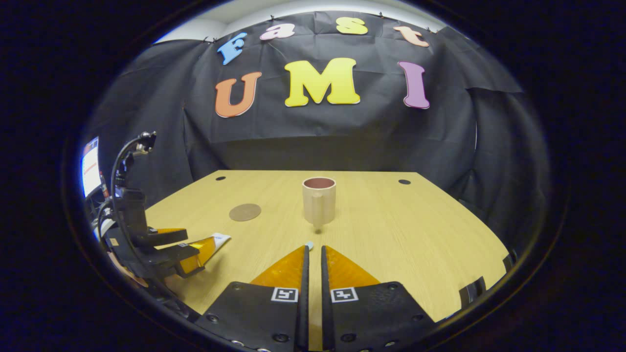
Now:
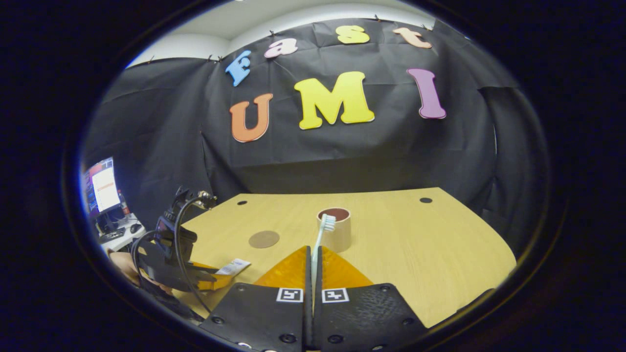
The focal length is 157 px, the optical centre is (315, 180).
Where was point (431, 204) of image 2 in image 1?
[410, 186]
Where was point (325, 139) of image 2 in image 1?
[309, 117]
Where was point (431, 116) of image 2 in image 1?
[414, 105]
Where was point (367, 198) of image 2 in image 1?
[347, 176]
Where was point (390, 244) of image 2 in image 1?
[373, 216]
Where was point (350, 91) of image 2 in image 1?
[339, 74]
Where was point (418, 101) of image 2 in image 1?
[404, 91]
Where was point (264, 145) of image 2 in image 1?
[247, 120]
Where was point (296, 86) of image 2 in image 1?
[287, 66]
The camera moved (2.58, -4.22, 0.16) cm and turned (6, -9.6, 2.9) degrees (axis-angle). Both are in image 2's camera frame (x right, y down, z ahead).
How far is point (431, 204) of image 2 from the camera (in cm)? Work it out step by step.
Same point in image 1: (410, 186)
Lens distortion: too large to triangulate
Depth ≈ 42.1 cm
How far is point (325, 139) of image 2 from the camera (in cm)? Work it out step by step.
Same point in image 1: (309, 117)
Lens distortion: too large to triangulate
Depth ≈ 67.8 cm
